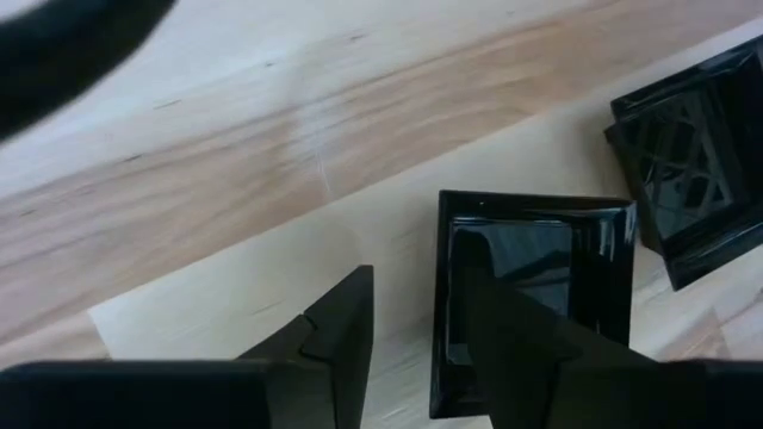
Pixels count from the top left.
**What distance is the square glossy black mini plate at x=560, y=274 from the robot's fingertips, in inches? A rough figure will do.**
Around 2 inches, I'd say.

